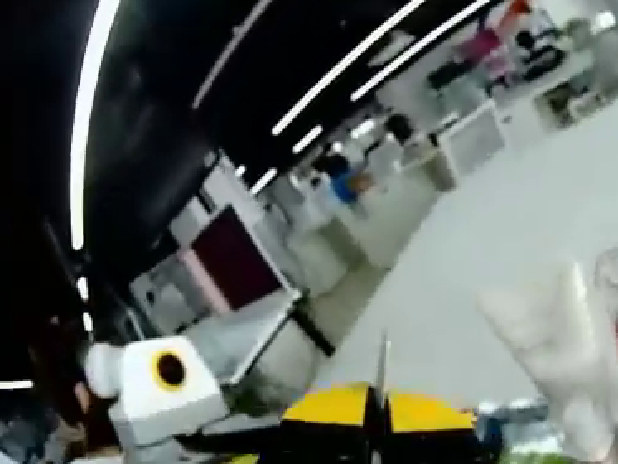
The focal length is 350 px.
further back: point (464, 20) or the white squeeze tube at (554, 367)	Point (464, 20)
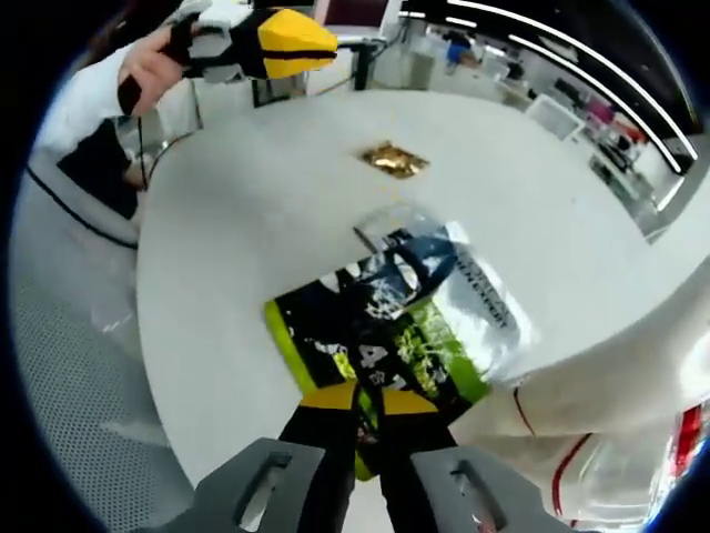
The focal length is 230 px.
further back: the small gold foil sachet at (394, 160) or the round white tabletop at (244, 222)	The small gold foil sachet
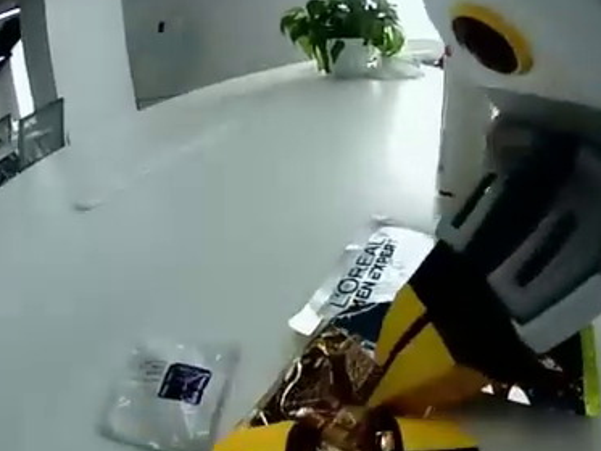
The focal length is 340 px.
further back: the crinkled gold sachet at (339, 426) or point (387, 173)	Point (387, 173)
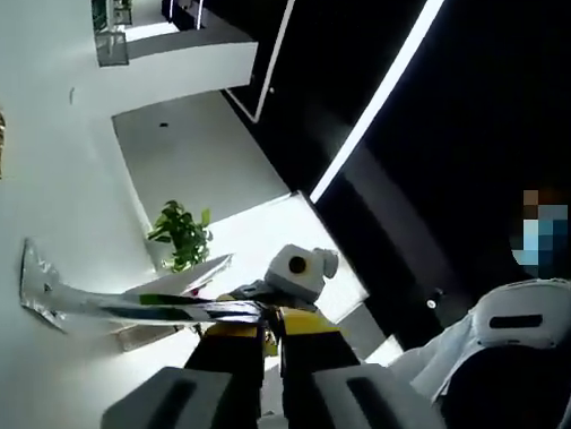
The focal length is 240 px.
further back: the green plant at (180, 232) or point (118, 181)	The green plant at (180, 232)
